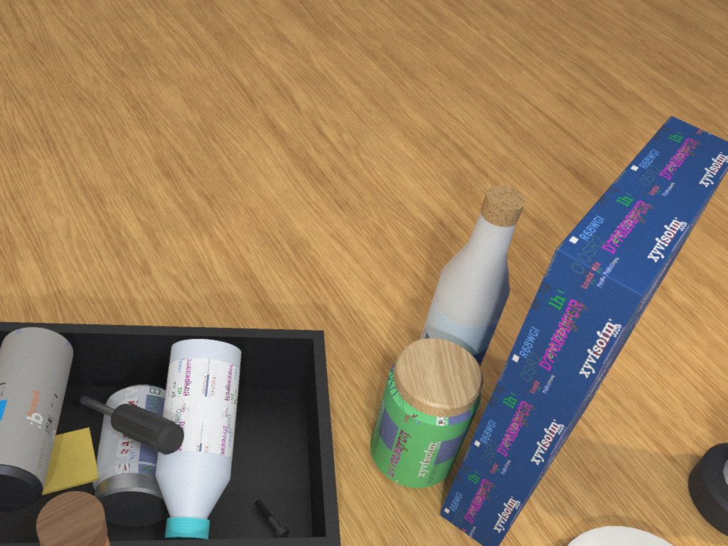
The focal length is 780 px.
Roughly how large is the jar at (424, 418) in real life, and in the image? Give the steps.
True size ≈ 13.1 cm
Edge pixels: (402, 485), (450, 341)
Size in the image = √((450 − 402)² + (485 − 341)²) = 152 px
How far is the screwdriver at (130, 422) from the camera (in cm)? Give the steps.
True size ≈ 2.2 cm
Edge pixels: (124, 435), (138, 406)
Size in the image = √((138 − 124)² + (435 − 406)²) = 32 px
Depth = focal length × true size / size in the image = 780 × 2.2 / 32 = 53.6 cm
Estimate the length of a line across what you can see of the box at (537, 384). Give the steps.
True size ≈ 36.0 cm
Edge pixels: (455, 525), (691, 125)
Size in the image = √((691 − 455)² + (525 − 125)²) = 464 px
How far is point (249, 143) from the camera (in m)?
0.980
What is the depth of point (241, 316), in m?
0.775
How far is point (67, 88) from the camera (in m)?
1.005
